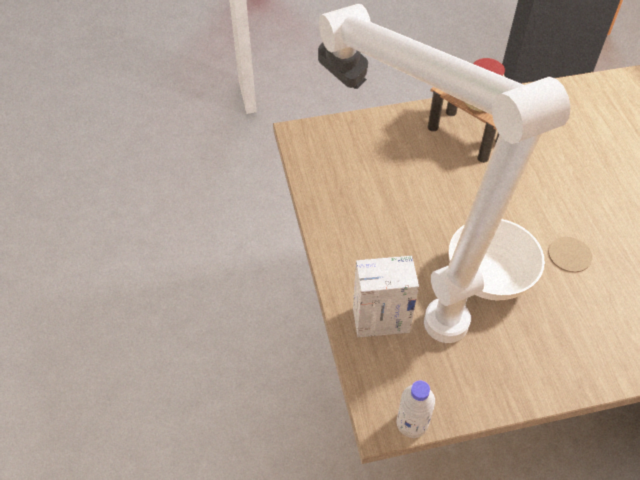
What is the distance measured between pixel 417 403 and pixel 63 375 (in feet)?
4.25

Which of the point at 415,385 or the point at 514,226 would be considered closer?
the point at 415,385

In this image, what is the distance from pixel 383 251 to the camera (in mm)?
1524

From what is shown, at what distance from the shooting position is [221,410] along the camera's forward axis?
206.3cm

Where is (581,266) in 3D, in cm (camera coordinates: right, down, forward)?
(52.9, 5.4, 149.7)

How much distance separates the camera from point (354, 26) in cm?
120.7

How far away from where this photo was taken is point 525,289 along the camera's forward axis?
138.2 cm

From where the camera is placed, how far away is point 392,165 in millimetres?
1668

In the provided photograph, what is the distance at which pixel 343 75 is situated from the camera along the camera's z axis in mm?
1374

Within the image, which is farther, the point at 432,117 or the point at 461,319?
the point at 432,117

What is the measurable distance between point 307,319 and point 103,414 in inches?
25.26

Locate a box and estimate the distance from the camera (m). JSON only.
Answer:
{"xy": [384, 296], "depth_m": 1.295}

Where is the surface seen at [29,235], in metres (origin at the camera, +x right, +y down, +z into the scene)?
(-0.955, -0.015, 2.431)

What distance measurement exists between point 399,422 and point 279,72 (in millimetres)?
1932

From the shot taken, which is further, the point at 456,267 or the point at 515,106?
the point at 456,267

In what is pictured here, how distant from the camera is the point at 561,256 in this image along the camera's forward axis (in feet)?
4.96

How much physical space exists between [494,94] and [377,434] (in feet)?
2.10

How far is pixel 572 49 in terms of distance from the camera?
8.294ft
